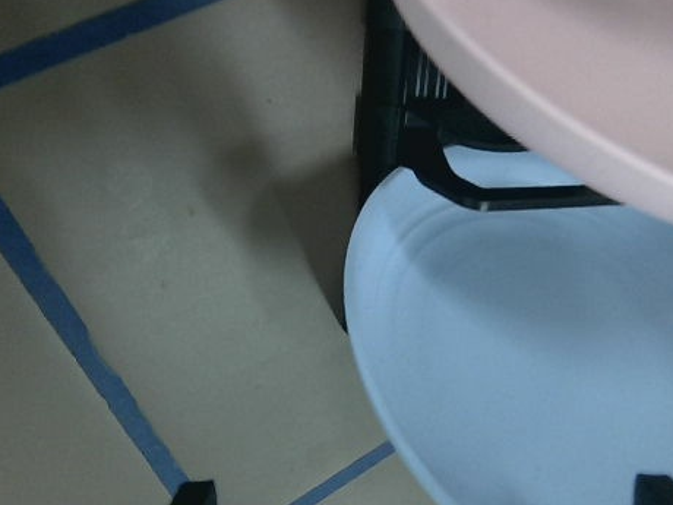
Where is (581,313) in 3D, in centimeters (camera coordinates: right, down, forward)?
(10.3, 2.6, 28.2)

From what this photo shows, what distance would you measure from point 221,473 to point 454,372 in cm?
12.8

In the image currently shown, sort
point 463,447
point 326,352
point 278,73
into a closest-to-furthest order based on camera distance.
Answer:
point 463,447 < point 278,73 < point 326,352

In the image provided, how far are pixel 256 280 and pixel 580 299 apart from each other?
138 mm

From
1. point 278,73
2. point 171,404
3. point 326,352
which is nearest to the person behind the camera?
point 278,73

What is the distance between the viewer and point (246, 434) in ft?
1.023

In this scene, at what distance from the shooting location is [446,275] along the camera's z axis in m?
0.274

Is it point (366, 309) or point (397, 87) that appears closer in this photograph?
point (366, 309)

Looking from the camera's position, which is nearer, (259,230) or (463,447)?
(463,447)

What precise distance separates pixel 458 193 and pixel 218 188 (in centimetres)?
9.5

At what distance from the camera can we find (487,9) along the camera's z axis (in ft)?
0.728

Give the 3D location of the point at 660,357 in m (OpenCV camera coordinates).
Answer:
(0.136, 0.044, 0.279)

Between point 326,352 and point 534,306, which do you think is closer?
point 534,306

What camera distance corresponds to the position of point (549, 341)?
0.270m

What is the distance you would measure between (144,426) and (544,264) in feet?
0.604

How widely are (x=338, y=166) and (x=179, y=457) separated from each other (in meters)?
0.145

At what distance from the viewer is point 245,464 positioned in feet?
1.040

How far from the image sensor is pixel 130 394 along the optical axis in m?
0.282

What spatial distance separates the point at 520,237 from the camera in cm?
29.5

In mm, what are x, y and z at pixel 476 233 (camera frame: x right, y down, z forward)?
(60, -8, 291)

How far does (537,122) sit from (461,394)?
4.82 inches

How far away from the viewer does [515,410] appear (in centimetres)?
24.9

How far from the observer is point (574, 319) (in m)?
0.279
